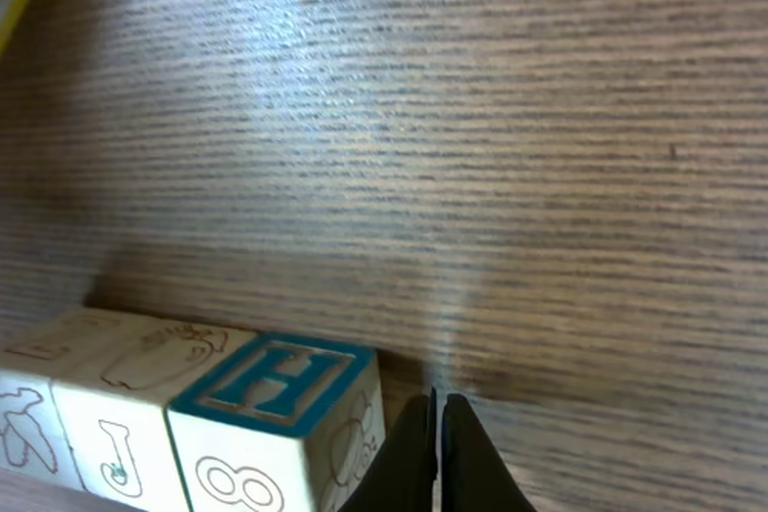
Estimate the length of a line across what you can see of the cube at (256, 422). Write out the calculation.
Real size: about 4.2 cm
Edges: (169, 422), (383, 422)
Apparent size = 383 - 169 = 214 px
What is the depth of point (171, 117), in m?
0.105
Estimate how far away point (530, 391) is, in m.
0.099
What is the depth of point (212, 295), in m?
0.118
